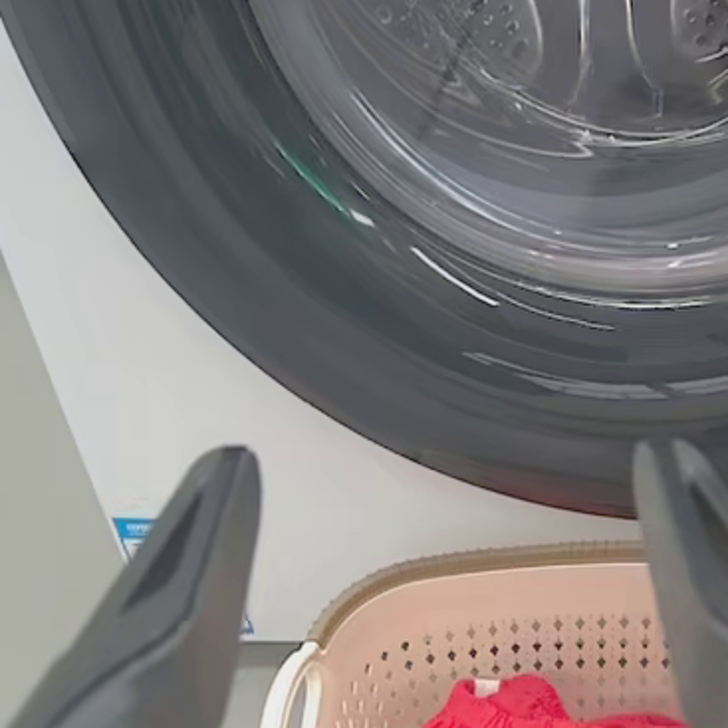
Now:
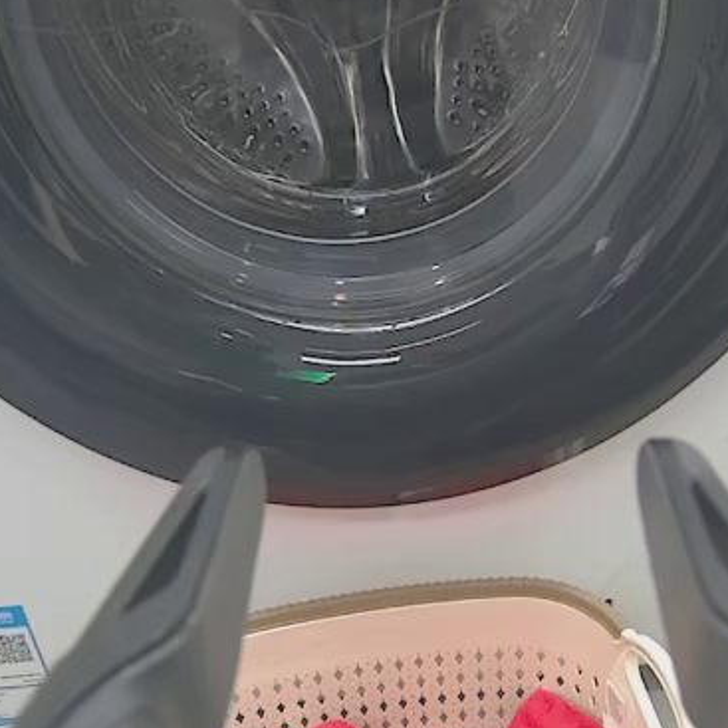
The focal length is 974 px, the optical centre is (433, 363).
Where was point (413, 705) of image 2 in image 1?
[613, 663]
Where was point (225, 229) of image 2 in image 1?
[452, 131]
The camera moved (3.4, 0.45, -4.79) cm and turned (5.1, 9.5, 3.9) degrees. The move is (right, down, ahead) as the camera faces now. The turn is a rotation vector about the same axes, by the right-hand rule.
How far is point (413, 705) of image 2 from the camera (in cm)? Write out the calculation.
Same point in image 1: (613, 663)
Lens distortion: small
Corrected for the turn = (613, 663) rotated by (-5.1, -9.5, -3.9) degrees = (476, 747)
Disparity in x = 476 - 413 = 63 px
Pixels from centre = 476 - 433 = 43 px
Depth = (focal length × move right - pixels from centre × move ahead) / disparity = (974 × 3.4 - 43 × (-4.79)) / 63 = (3311.6 - (-205.97)) / 63 = 3517.57 / 63 = 55.8 cm
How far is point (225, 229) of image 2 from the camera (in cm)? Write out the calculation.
Same point in image 1: (452, 131)
Lens distortion: small
Corrected for the turn = (452, 131) rotated by (-5.1, -9.5, -3.9) degrees = (278, 224)
Disparity in x = 278 - 225 = 53 px
Pixels from centre = 278 - 433 = -155 px
Depth = (focal length × move right - pixels from centre × move ahead) / disparity = (974 × 3.4 - (-155) × (-4.79)) / 53 = (3311.6 - 742.45) / 53 = 2569.15 / 53 = 48.5 cm
